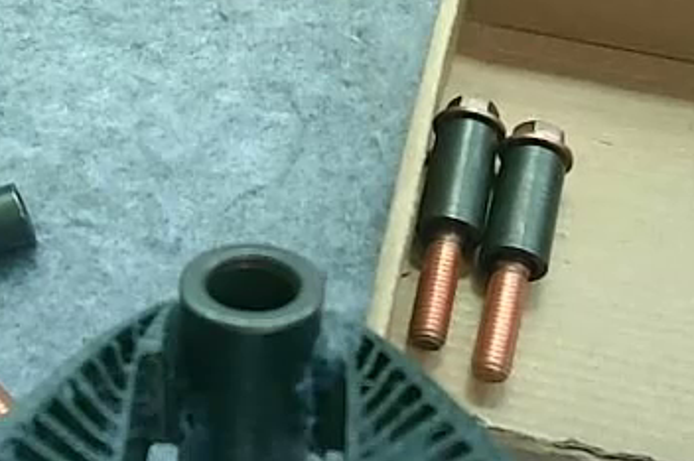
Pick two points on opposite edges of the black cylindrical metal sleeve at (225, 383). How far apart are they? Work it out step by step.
Actual size ≈ 1.7 cm
Endpoints: (178, 379), (311, 391)
Size in pixels = √((311 - 178)² + (391 - 379)²) = 134 px
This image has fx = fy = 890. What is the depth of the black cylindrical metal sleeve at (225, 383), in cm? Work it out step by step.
Distance = focal length · actual size / size in pixels = 890 · 1.7 / 134 = 11.3 cm
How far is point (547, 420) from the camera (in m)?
0.220
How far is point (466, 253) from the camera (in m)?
0.243
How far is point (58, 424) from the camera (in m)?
0.097
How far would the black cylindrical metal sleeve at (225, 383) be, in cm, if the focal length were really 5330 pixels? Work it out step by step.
Distance = focal length · actual size / size in pixels = 5330 · 1.7 / 134 = 67.6 cm
